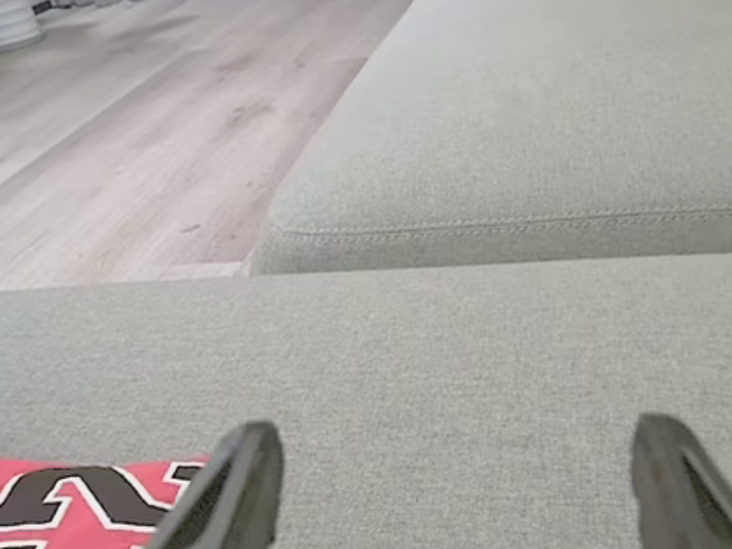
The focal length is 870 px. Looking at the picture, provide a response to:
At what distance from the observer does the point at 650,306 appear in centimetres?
41.5

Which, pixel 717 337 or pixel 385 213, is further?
pixel 385 213

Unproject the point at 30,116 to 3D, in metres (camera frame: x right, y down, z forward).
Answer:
(-0.895, -0.417, 2.476)

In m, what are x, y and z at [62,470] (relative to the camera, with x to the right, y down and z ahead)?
(-0.111, 0.072, 0.321)

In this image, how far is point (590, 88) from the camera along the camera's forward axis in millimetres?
758

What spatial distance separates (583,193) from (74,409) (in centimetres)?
38.9

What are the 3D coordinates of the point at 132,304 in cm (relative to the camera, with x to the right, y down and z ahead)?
(-13.9, 1.9, 53.7)

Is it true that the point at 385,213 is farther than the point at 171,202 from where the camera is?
No

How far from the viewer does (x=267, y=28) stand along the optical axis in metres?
3.017

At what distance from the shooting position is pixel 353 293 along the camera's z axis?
1.610 ft

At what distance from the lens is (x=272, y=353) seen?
430 millimetres

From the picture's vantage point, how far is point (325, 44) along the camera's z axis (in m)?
2.672

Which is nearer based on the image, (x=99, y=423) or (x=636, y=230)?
(x=99, y=423)

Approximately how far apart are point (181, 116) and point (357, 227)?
1676mm

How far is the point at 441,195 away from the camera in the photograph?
66.9cm

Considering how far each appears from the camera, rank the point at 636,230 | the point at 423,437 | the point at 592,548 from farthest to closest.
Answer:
the point at 636,230
the point at 423,437
the point at 592,548

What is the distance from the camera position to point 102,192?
1.848 m

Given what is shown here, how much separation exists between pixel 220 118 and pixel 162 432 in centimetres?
186.3

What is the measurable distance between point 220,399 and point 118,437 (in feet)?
0.153

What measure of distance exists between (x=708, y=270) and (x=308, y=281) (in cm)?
23.2

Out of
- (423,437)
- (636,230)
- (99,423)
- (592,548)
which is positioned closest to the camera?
(592,548)

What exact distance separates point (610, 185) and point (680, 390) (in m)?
0.315

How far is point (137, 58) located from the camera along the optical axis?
2.911 m
